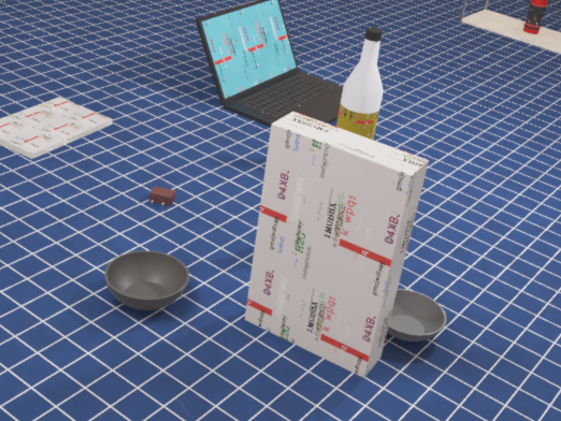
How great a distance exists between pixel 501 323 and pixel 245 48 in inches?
37.15

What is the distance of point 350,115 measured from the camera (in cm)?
157.5

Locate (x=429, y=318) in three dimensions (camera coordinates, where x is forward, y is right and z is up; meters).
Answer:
(1.270, 0.227, -0.164)

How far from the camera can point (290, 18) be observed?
8.189ft

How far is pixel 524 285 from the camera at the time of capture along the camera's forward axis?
1407 mm

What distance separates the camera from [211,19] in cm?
184.7

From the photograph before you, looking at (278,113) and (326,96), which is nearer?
(278,113)

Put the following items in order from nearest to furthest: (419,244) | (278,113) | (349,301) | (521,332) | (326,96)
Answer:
(349,301), (521,332), (419,244), (278,113), (326,96)

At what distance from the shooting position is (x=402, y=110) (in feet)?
6.55

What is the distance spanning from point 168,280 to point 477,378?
476 mm

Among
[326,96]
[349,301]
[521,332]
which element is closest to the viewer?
[349,301]

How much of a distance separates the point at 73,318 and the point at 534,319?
71.2 cm

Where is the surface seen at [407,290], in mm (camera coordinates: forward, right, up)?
(1289, 197, -124)

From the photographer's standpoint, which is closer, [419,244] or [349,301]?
[349,301]

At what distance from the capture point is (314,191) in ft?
3.52

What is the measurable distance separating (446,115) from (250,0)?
890 millimetres

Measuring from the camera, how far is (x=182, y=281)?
124.8 centimetres

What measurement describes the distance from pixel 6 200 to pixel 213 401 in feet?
1.90

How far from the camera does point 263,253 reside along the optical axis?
3.803 ft

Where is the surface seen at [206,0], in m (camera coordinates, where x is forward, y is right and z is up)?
(2.544, -0.226, 0.646)

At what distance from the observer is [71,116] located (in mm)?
1711

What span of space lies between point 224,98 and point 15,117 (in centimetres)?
45.4

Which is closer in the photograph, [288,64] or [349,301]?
[349,301]
